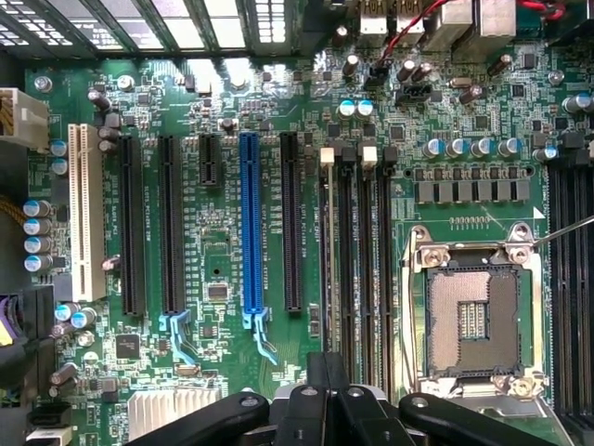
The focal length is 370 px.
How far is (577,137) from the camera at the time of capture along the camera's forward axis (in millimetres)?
191

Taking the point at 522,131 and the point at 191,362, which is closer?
the point at 191,362

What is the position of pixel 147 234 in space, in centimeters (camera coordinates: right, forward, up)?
(-7.8, 19.1, -0.4)

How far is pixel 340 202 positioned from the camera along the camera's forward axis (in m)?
0.19

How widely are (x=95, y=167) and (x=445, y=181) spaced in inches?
7.09

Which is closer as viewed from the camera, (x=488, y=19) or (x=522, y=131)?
(x=488, y=19)

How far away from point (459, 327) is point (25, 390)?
0.22m

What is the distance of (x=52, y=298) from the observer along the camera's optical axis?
186mm

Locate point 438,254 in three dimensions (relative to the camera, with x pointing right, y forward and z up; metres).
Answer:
(0.074, 0.189, -0.014)

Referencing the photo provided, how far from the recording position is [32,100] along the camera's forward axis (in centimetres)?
17.7

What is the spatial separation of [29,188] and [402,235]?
7.76 inches

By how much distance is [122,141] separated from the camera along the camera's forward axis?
0.18 metres

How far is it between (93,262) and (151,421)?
85mm

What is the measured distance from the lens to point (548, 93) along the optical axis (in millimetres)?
197

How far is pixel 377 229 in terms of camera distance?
0.19 m

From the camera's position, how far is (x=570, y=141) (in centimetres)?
19.1

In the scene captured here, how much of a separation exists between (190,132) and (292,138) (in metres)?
0.06

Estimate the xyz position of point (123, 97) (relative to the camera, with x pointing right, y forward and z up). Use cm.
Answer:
(-9.0, 19.0, 6.8)

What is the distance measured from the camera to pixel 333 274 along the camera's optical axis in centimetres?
19.2

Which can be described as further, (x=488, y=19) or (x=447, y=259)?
(x=447, y=259)

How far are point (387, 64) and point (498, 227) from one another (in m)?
0.10
